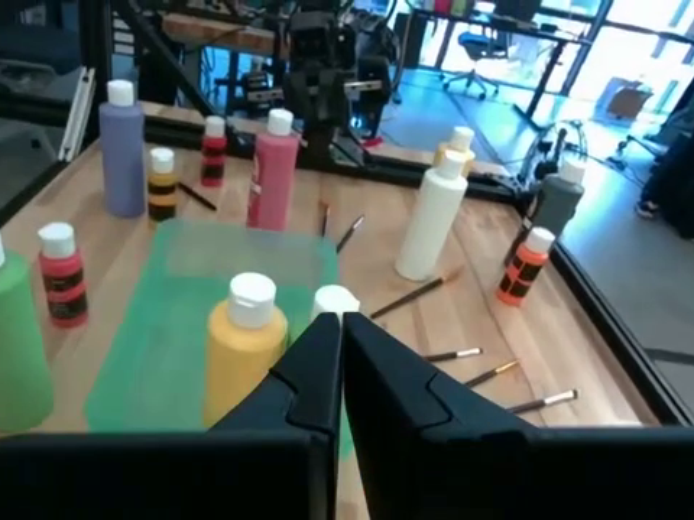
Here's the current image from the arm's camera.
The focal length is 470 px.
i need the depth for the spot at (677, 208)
I'd say 3.18 meters.
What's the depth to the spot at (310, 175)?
It's about 0.79 meters away.
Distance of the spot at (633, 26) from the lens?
I'd estimate 4.25 meters.
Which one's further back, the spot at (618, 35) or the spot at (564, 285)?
The farther one is the spot at (618, 35).
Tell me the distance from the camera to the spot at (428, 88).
Depth: 4.78 meters.
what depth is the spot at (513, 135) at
Depth: 4.07 meters.
